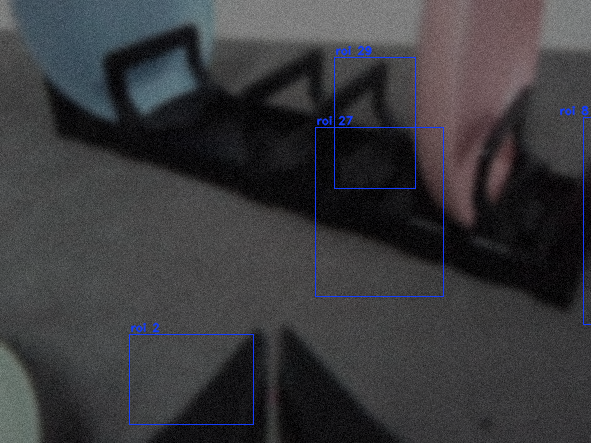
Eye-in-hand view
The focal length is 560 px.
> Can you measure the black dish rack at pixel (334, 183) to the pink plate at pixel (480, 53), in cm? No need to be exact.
12 cm
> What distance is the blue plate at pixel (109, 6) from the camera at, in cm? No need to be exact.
45 cm
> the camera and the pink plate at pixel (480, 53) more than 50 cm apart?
no
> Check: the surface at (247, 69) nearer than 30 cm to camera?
no
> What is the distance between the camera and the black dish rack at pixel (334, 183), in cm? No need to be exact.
37 cm
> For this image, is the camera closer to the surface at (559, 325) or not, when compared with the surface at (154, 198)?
yes
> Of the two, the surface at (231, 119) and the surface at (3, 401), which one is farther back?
the surface at (231, 119)
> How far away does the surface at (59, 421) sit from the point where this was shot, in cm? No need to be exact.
24 cm
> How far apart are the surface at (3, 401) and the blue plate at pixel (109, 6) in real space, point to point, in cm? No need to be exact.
33 cm
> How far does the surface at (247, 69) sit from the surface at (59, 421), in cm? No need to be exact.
45 cm
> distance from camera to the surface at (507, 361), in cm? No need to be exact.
28 cm
